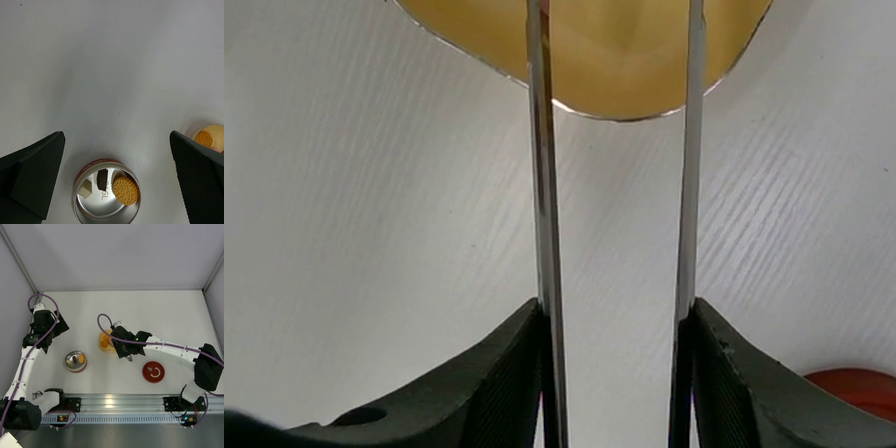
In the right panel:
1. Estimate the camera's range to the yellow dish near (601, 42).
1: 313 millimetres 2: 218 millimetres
2: 218 millimetres
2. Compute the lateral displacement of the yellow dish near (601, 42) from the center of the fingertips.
left by 7 millimetres
